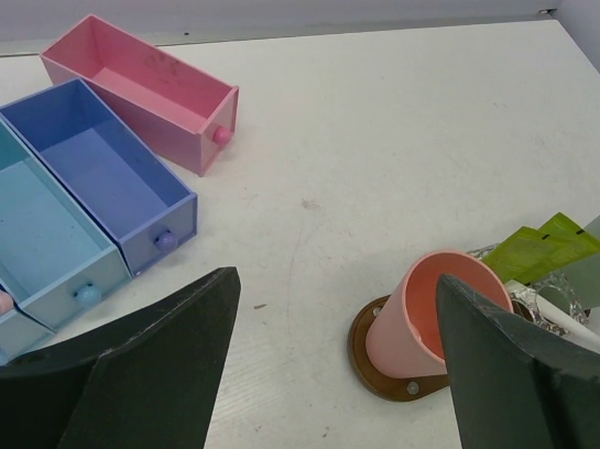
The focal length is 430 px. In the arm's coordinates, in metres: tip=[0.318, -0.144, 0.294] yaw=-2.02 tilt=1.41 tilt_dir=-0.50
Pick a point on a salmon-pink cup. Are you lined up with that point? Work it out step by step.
Salmon-pink cup: at (404, 347)
Going straight down, the gripper lands at: (259, 400)
Gap right in the image ≈ 0.087 m
Gap up in the image ≈ 0.023 m
Image right, in the arm's axes = (cos(yaw), sin(yaw)) = (cos(-2.02), sin(-2.02)) = (-0.434, -0.901)
Image up, in the arm's axes = (-sin(yaw), cos(yaw)) = (0.901, -0.434)
Move = gap right × image right + gap up × image up = 0.087 × (-0.434, -0.901) + 0.023 × (0.901, -0.434) = (-0.017, -0.088) m
New position = tip + move = (0.318, -0.144) + (-0.017, -0.088) = (0.301, -0.232) m
Length of the move = √((-0.017)² + (-0.088)²) = 0.090 m
Lined up (within 0.02 m)? 0.090 ≥ 0.02, so no
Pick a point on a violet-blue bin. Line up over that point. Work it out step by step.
Violet-blue bin: at (128, 190)
Going straight down, the gripper lands at: (259, 400)
Gap right in the image ≈ -0.153 m
Gap up in the image ≈ 0.189 m
Image right, in the arm's axes = (cos(yaw), sin(yaw)) = (cos(-2.02), sin(-2.02)) = (-0.434, -0.901)
Image up, in the arm's axes = (-sin(yaw), cos(yaw)) = (0.901, -0.434)
Move = gap right × image right + gap up × image up = -0.153 × (-0.434, -0.901) + 0.189 × (0.901, -0.434) = (0.237, 0.056) m
New position = tip + move = (0.318, -0.144) + (0.237, 0.056) = (0.555, -0.088) m
Length of the move = √(0.237² + 0.056²) = 0.244 m
Lined up to begin with (within 0.02 m)? 0.244 ≥ 0.02, so no
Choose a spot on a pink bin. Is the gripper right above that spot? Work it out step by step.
Pink bin: at (180, 110)
Going straight down, the gripper lands at: (259, 400)
Gap right in the image ≈ -0.125 m
Gap up in the image ≈ 0.297 m
Image right, in the arm's axes = (cos(yaw), sin(yaw)) = (cos(-2.02), sin(-2.02)) = (-0.434, -0.901)
Image up, in the arm's axes = (-sin(yaw), cos(yaw)) = (0.901, -0.434)
Move = gap right × image right + gap up × image up = -0.125 × (-0.434, -0.901) + 0.297 × (0.901, -0.434) = (0.322, -0.016) m
New position = tip + move = (0.318, -0.144) + (0.322, -0.016) = (0.640, -0.160) m
Length of the move = √(0.322² + (-0.016)²) = 0.322 m
Lined up (within 0.02 m)? 0.322 ≥ 0.02, so no
